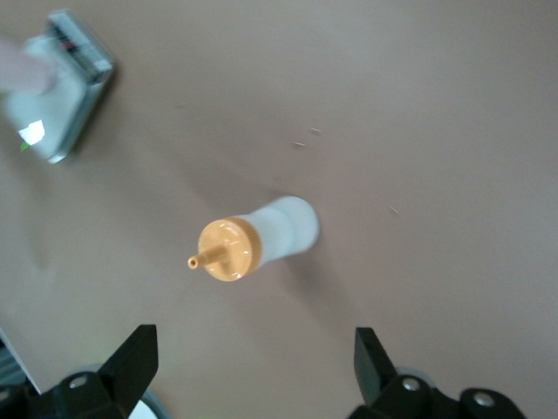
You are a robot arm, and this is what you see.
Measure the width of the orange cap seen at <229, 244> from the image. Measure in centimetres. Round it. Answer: 5 centimetres
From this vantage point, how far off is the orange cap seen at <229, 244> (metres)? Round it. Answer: 0.27 metres
